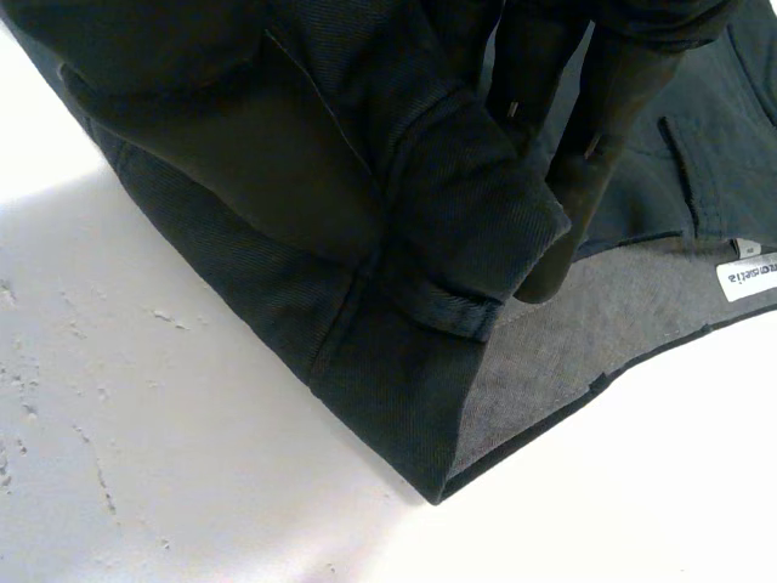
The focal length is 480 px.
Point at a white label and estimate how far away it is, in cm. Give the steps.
Position in the image: (743, 277)
Opposite edges: (745, 258), (754, 294)
Apparent size = sqrt((754 - 745)^2 + (294 - 258)^2) = 37 px
Actual size ≈ 1.7 cm
Depth = focal length * actual size / apparent size = 480 * 1.7 / 37 = 22.1 cm
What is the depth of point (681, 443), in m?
0.172
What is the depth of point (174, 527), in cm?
9.9
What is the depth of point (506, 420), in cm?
14.2
